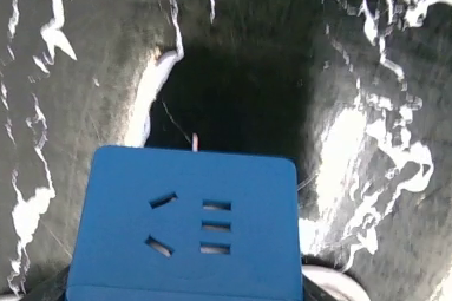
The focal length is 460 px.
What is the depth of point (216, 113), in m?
0.163
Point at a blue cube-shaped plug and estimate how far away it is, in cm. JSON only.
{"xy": [184, 299], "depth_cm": 11.1}
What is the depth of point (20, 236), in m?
0.194
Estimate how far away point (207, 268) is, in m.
0.114
